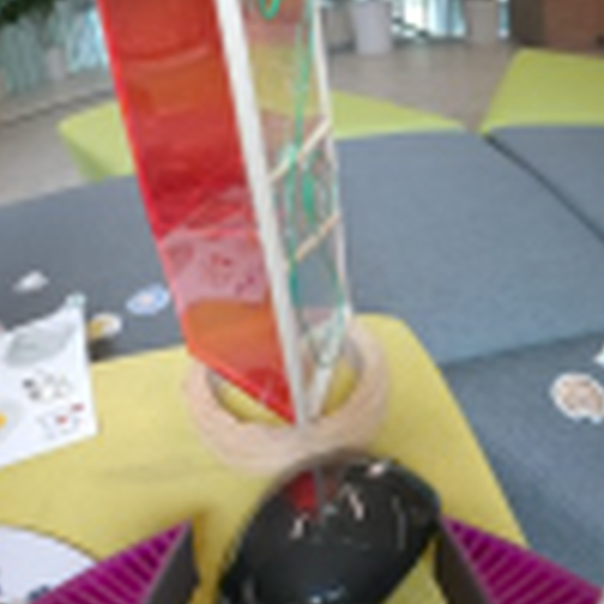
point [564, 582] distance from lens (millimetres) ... 99
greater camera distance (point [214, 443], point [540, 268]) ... point [540, 268]
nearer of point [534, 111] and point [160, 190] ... point [160, 190]
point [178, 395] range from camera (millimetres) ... 290
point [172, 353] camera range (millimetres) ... 321
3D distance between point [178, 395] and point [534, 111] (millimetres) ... 833
